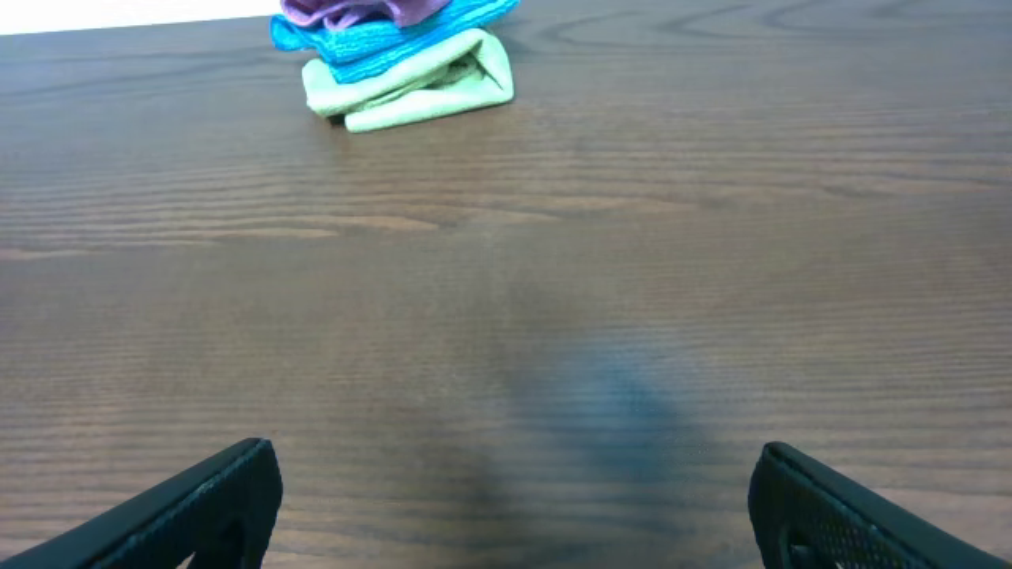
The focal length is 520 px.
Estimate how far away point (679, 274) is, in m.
0.28
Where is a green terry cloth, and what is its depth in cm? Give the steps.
Position in the image: (451, 79)
Edges: (307, 101), (509, 63)
Size in the image = sqrt((509 - 307)^2 + (101 - 63)^2) = 206 px
True size ≈ 15.1 cm
Depth = focal length * true size / size in the image = 520 * 15.1 / 206 = 38.1 cm
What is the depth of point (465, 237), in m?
0.31
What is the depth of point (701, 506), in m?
0.20
